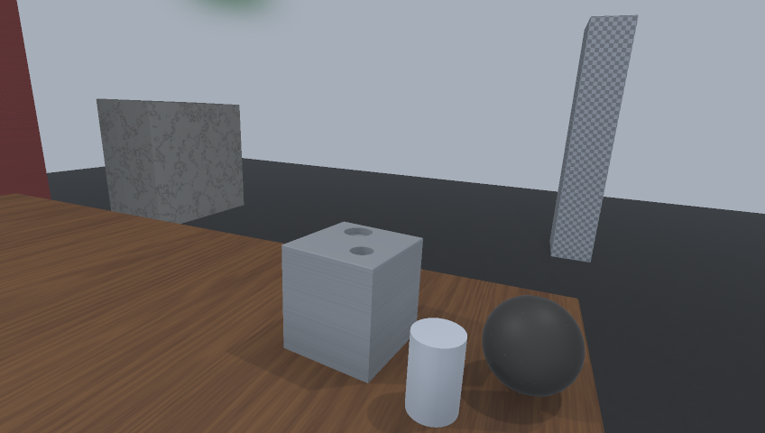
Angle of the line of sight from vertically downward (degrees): 75
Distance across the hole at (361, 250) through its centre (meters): 0.015
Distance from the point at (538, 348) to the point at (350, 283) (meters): 0.107
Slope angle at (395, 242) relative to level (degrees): 0
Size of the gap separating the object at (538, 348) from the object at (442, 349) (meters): 0.020
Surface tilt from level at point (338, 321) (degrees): 90
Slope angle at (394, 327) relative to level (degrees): 90
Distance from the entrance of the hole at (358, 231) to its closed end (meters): 0.005
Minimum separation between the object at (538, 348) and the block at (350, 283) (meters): 0.053
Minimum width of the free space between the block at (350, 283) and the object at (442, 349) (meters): 0.025
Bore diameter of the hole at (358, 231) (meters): 0.020
